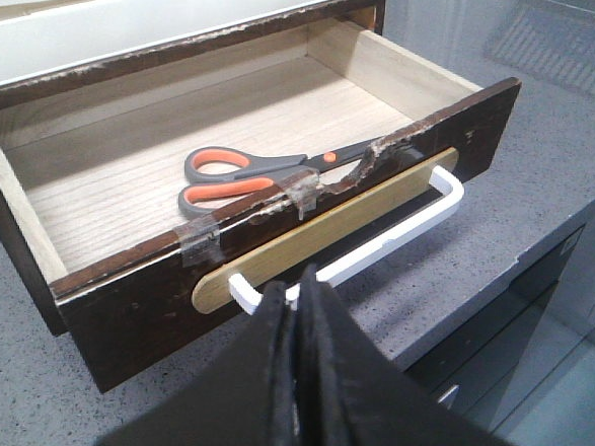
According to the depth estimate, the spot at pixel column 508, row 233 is 49 centimeters from the camera.
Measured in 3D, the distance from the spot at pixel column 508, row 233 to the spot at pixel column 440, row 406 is 46 centimeters.
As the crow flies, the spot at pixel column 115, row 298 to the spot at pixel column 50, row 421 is 20 centimeters.
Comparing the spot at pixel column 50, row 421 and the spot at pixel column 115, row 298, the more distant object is the spot at pixel column 50, row 421.
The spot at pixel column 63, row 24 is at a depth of 29 centimeters.
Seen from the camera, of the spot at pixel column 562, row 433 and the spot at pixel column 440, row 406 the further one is the spot at pixel column 562, row 433.
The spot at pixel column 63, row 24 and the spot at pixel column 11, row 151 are 13 centimeters apart.
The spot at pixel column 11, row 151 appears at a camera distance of 38 centimeters.
